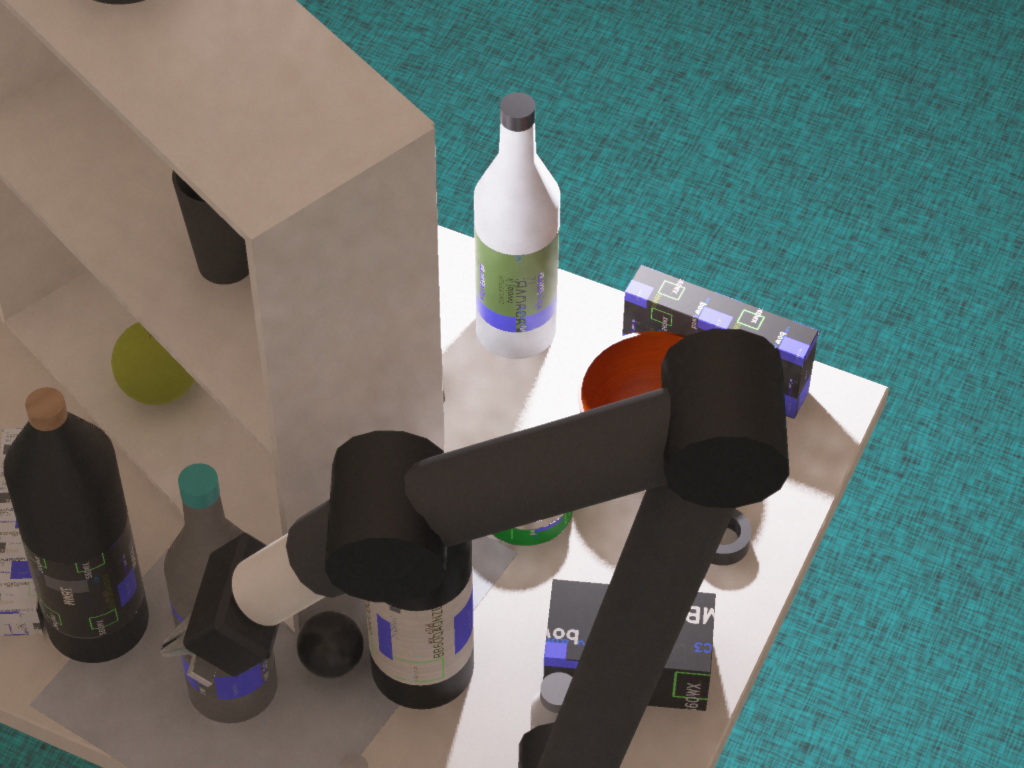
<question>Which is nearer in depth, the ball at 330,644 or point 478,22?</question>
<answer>ball at 330,644</answer>
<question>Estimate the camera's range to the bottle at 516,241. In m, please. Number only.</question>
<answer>2.18</answer>
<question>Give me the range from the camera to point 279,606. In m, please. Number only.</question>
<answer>1.62</answer>
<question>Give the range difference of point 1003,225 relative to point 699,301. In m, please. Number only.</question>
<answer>1.30</answer>
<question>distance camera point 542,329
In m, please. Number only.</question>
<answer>2.30</answer>
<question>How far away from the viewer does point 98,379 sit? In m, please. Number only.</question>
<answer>2.29</answer>
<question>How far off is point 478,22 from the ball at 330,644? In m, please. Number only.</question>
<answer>1.88</answer>
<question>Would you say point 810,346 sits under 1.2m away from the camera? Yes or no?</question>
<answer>No.</answer>
